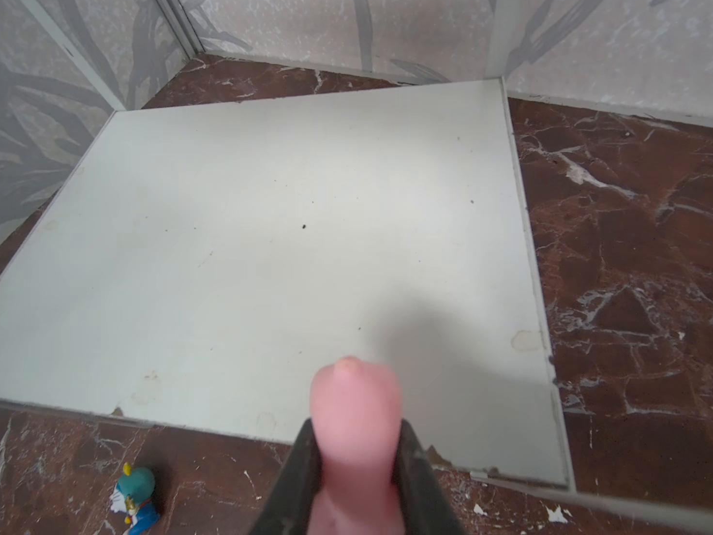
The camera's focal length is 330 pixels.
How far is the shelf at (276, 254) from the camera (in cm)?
18.5
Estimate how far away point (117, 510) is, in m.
0.251
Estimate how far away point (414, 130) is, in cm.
19.2
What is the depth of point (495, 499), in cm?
23.1
